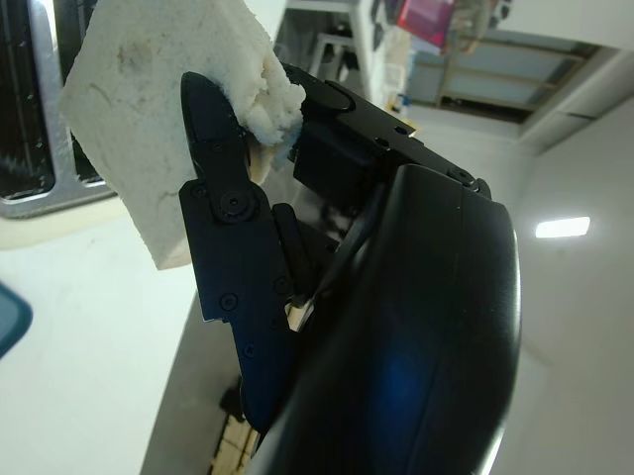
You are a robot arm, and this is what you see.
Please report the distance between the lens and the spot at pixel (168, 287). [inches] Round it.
22 in
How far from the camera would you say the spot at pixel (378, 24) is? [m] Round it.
1.21 m
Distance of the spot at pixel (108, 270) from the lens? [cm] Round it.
42 cm
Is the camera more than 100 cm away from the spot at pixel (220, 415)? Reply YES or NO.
YES
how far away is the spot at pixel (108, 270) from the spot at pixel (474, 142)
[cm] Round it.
563 cm
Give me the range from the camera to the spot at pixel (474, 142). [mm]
4893 mm
